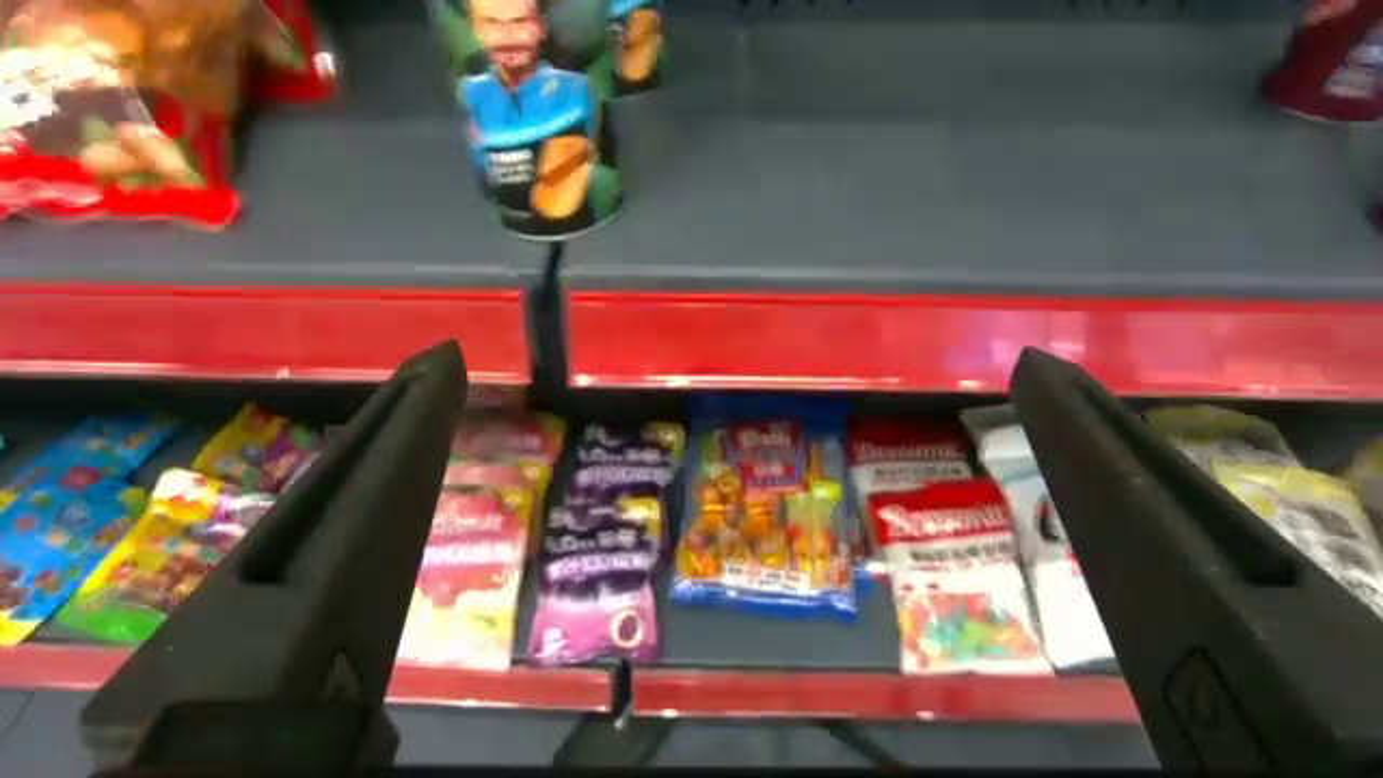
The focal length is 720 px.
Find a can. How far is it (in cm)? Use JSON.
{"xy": [526, 44], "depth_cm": 25.6}
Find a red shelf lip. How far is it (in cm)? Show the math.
Position in the image: (1284, 349)
Opposite edges: (974, 393), (976, 295)
Size in the image = √((976 − 974)² + (393 − 295)²) = 98 px
Physical size ≈ 4.1 cm
Distance from the camera = focal length × physical size ÷ size in the image = 720 × 4.1 ÷ 98 = 30.1 cm
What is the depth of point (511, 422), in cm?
75.1
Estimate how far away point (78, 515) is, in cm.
72.8
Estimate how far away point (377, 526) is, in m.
0.091
